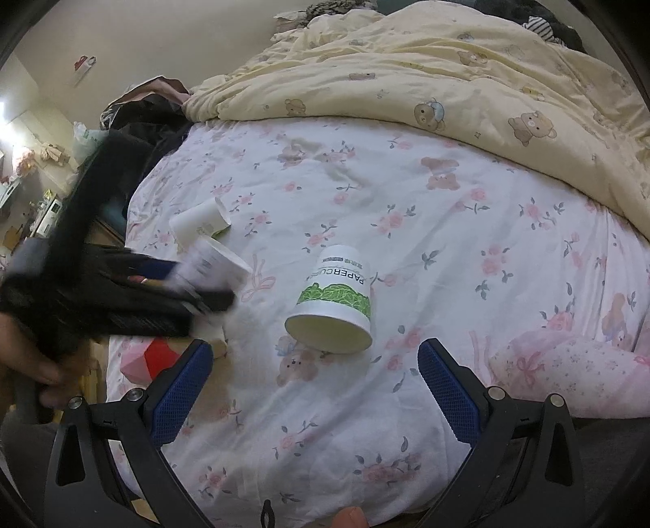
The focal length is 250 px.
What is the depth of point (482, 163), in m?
0.249
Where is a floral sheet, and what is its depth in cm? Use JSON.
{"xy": [482, 250], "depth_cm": 20.5}
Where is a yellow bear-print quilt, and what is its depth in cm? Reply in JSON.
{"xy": [436, 87], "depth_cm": 27.0}
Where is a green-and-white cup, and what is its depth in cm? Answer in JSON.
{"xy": [330, 316], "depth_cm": 17.4}
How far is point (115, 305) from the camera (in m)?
0.104
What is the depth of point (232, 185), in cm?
43.6
